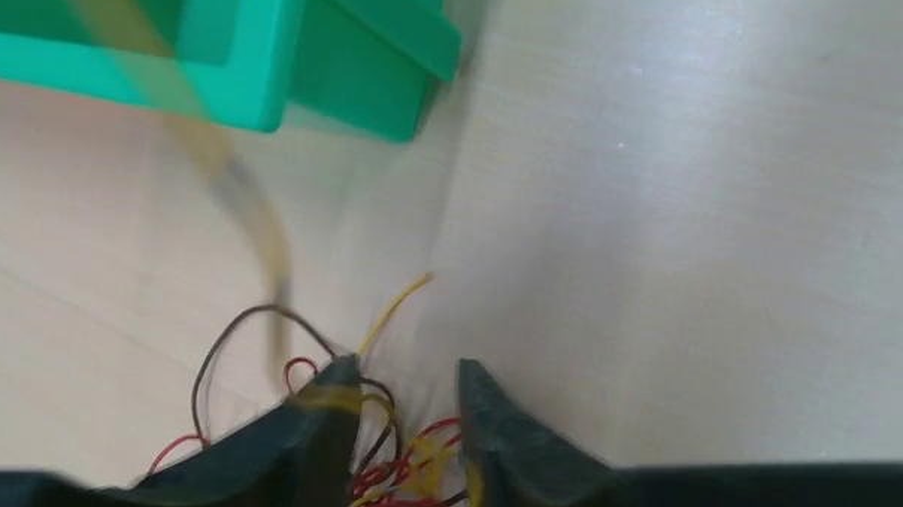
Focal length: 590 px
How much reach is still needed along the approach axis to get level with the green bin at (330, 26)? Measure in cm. 4 centimetres
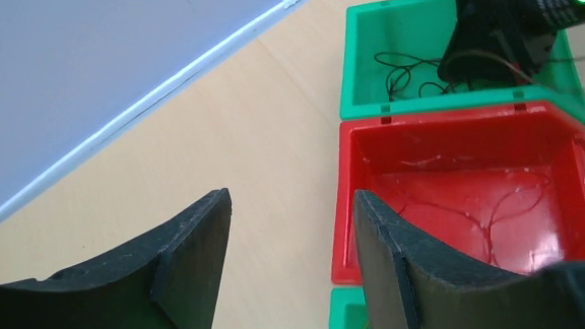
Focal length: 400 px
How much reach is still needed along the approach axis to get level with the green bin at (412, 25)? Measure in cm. 24 centimetres
